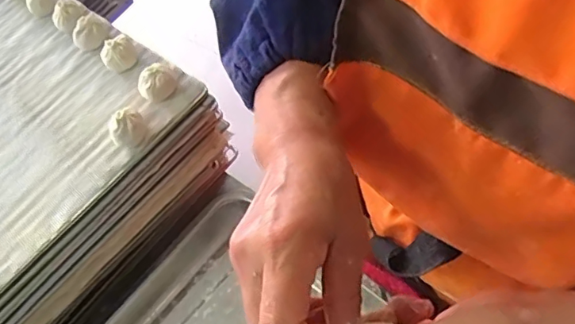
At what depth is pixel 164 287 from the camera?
0.576 metres

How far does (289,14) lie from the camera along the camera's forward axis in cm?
33.2

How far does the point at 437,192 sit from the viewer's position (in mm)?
333

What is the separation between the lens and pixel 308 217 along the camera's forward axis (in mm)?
262

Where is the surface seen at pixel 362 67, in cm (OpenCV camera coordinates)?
(4.1, -5.4, 31.8)

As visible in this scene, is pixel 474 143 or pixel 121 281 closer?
pixel 474 143

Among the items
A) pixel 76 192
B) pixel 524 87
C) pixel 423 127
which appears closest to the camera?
pixel 524 87

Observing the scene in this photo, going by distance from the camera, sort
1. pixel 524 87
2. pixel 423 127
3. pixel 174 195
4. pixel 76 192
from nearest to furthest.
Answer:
pixel 524 87
pixel 423 127
pixel 76 192
pixel 174 195

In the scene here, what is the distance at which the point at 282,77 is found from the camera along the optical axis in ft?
1.078

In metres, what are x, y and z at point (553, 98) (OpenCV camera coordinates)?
(0.108, -0.025, 0.239)

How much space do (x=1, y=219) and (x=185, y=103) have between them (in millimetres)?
231

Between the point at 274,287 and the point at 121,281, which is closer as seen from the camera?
the point at 274,287

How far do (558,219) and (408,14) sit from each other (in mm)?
124

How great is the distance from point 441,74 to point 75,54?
1.614 ft

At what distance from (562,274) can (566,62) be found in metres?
0.133

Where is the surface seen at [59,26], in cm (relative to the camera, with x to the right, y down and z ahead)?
(-28.9, -17.2, 63.2)

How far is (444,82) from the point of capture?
280 millimetres

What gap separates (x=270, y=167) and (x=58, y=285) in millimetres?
322

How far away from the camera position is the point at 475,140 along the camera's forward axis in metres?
0.287

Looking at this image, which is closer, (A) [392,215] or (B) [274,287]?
(B) [274,287]

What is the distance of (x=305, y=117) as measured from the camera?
31.4 cm

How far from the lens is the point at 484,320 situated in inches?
10.58

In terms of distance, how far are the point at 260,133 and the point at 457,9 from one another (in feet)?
0.441
